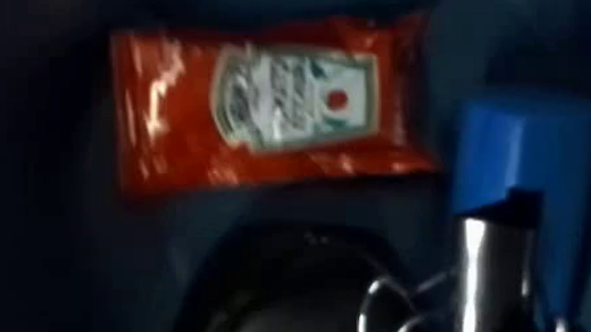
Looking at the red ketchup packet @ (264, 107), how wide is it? 31 mm
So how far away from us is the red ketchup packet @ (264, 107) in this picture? 192 mm
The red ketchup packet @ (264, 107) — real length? 59 mm
